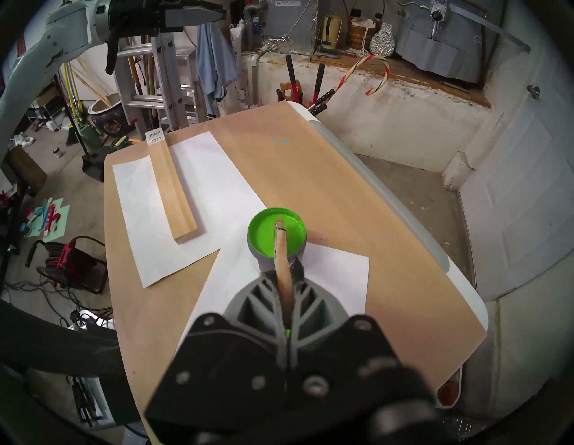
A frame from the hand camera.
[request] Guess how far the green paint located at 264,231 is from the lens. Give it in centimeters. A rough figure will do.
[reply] Around 26 cm.
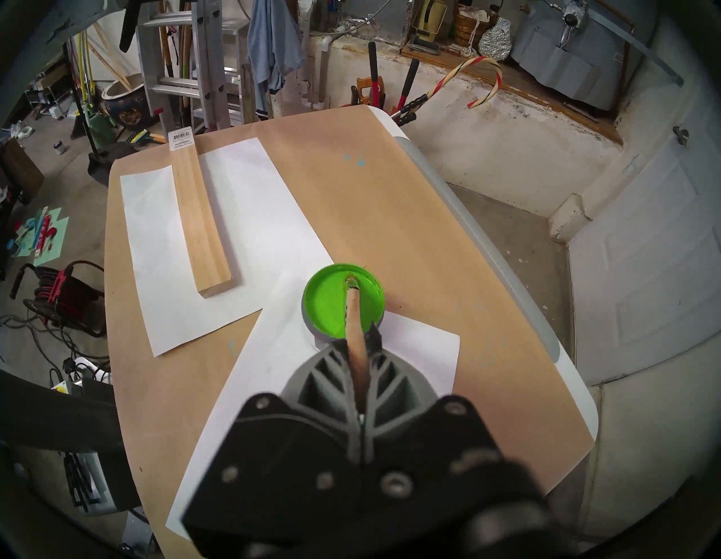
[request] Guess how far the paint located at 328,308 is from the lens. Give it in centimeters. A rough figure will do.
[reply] Around 23 cm.
